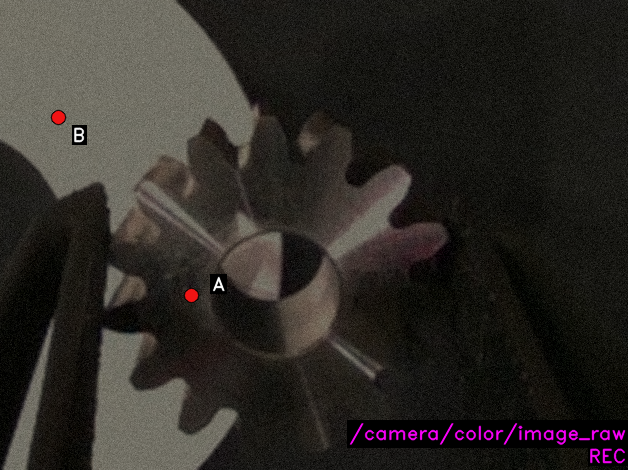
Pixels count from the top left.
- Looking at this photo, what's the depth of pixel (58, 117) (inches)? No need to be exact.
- 7 in
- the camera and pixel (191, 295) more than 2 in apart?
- Yes
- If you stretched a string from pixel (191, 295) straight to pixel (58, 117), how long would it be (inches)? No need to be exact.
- 3 in
